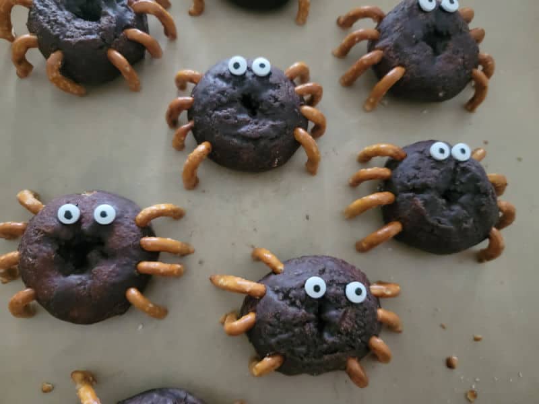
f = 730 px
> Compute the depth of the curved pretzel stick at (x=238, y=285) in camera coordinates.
roughly 322 millimetres
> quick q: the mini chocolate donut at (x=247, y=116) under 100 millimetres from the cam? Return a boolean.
false
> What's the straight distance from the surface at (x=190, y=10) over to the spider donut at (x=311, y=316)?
roughly 177 millimetres
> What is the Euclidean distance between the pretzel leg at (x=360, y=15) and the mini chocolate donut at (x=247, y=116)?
roughly 90 millimetres
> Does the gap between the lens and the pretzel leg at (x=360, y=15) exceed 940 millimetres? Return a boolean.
false
